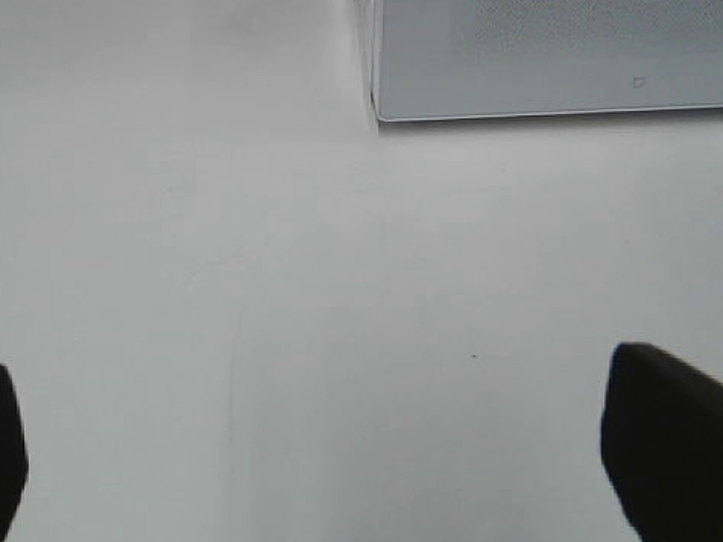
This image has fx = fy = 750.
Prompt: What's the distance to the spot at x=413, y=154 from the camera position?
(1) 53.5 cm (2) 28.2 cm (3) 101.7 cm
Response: (1) 53.5 cm

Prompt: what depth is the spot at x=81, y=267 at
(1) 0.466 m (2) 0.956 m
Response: (1) 0.466 m

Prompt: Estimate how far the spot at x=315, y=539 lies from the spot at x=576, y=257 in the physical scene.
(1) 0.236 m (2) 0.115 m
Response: (1) 0.236 m

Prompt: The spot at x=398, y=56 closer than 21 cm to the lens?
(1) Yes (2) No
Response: (2) No

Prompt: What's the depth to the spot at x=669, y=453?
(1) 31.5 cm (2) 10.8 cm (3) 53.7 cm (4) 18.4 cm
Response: (2) 10.8 cm

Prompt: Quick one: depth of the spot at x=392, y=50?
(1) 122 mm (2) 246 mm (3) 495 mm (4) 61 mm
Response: (3) 495 mm

